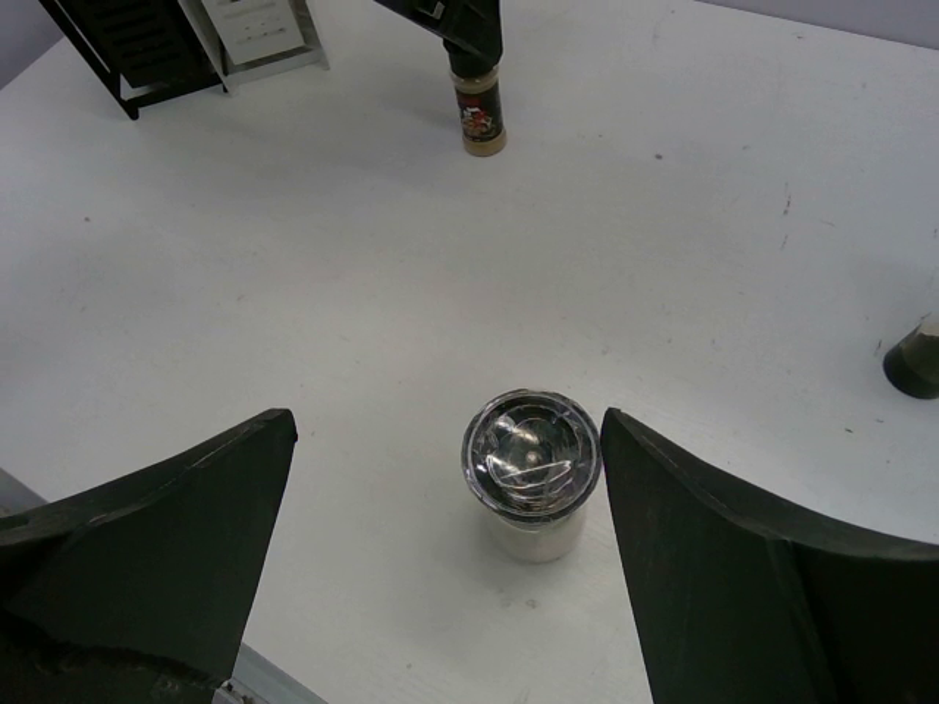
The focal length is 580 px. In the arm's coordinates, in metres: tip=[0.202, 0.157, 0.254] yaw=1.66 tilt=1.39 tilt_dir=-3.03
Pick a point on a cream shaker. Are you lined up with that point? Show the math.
Cream shaker: at (531, 473)
Going straight down, the gripper lands at: (506, 571)
Gap right in the image ≈ 0.020 m
Gap up in the image ≈ 0.023 m
Image right, in the arm's axes = (cos(yaw), sin(yaw)) = (cos(1.66), sin(1.66)) = (-0.089, 0.996)
Image up, in the arm's axes = (-sin(yaw), cos(yaw)) = (-0.996, -0.089)
Move = gap right × image right + gap up × image up = 0.020 × (-0.089, 0.996) + 0.023 × (-0.996, -0.089) = (-0.025, 0.018) m
Goal = tip + move = (0.202, 0.157) + (-0.025, 0.018) = (0.177, 0.175) m
Length of the move = √((-0.025)² + 0.018²) = 0.031 m
Lined up (within 0.02 m)? 0.031 ≥ 0.02, so no
